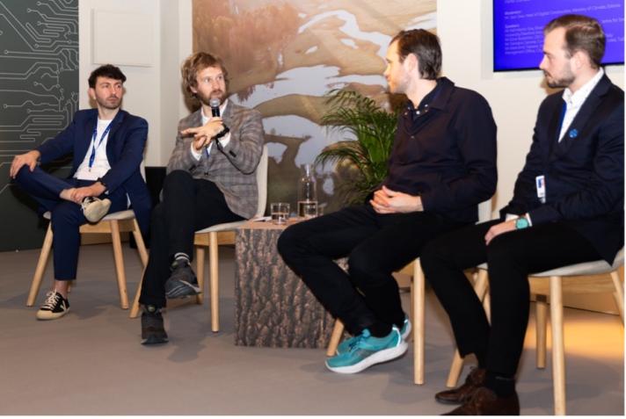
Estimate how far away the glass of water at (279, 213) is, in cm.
406.2
